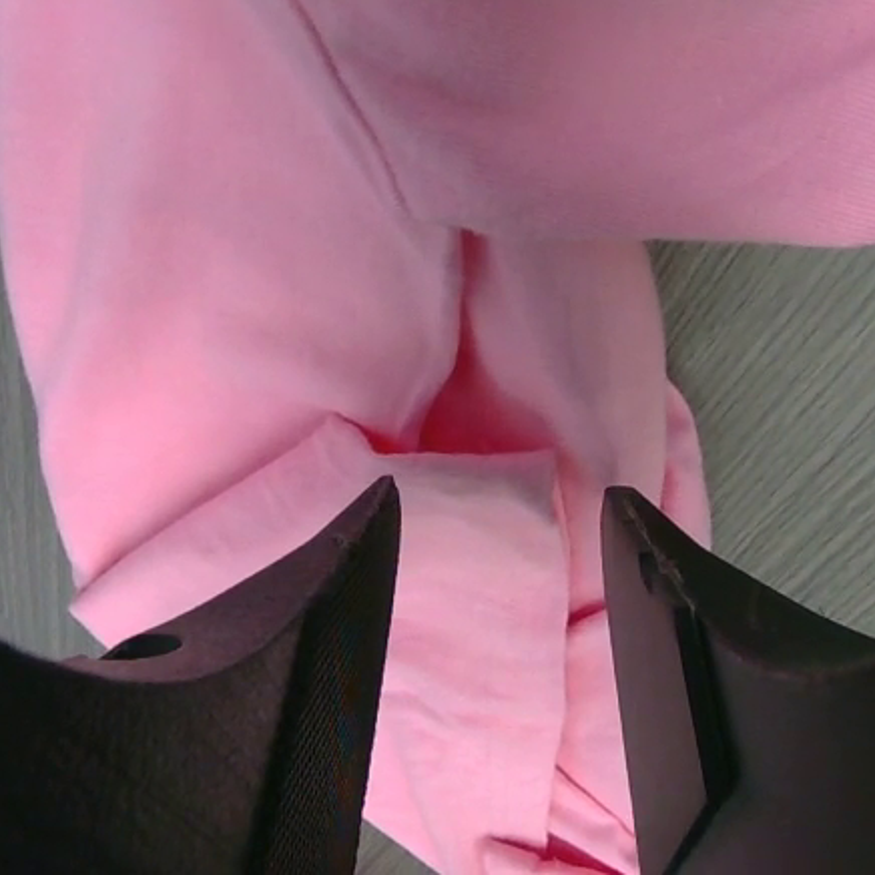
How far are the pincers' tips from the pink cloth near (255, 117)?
The gap between the jaw tips and the pink cloth is about 8.4 cm.

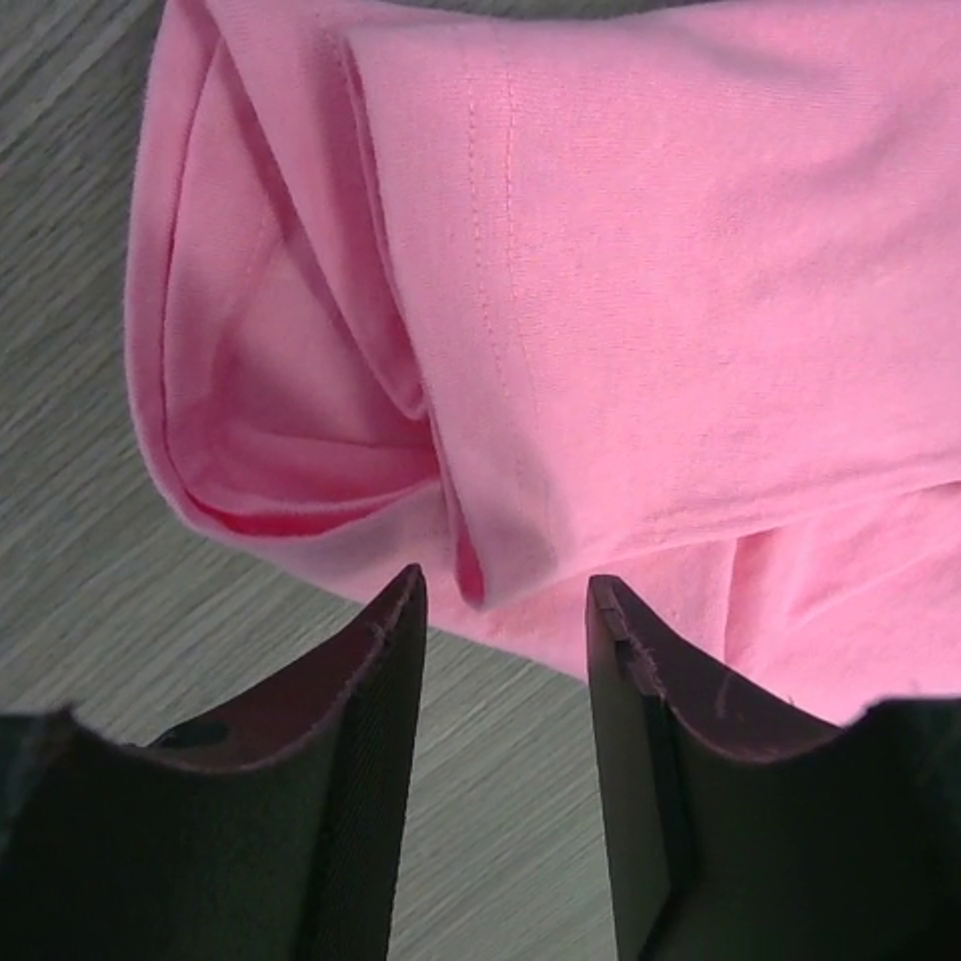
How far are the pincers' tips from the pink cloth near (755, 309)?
The gap between the jaw tips and the pink cloth is about 7.3 cm.

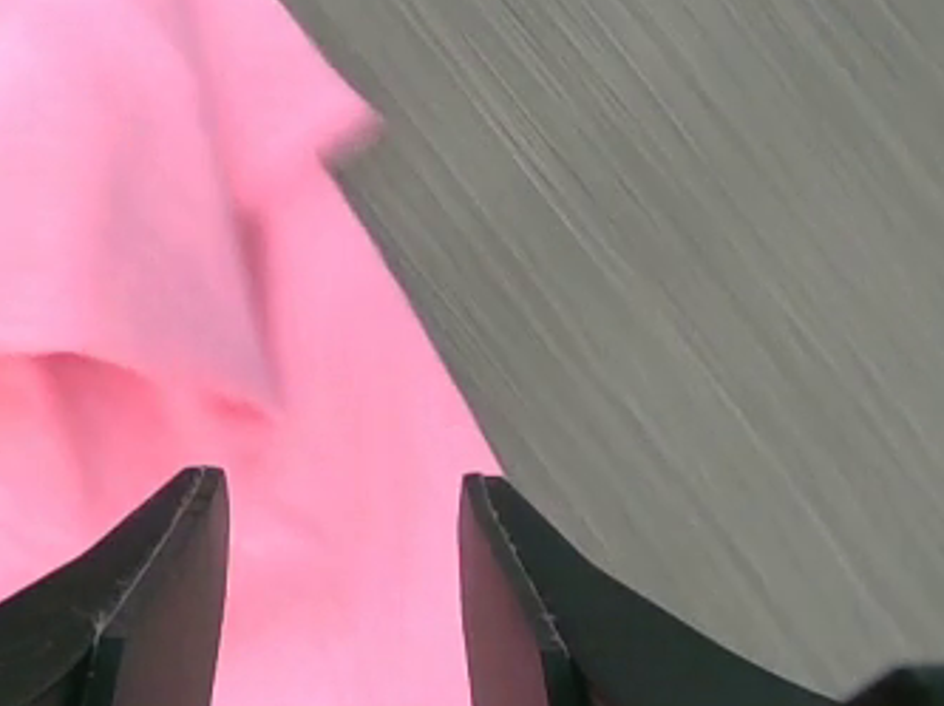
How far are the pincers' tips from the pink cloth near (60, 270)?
The gap between the jaw tips and the pink cloth is about 17.4 cm.

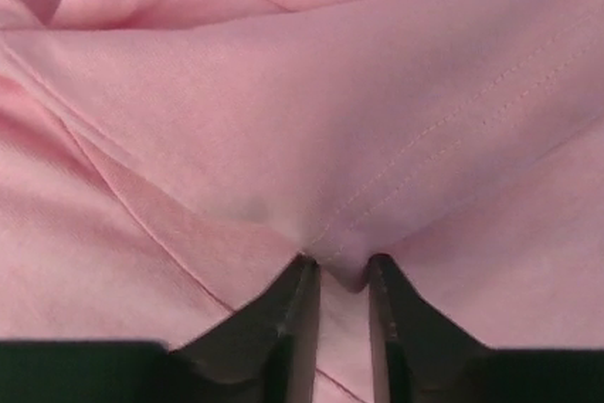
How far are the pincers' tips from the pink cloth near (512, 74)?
The gap between the jaw tips and the pink cloth is about 6.5 cm.

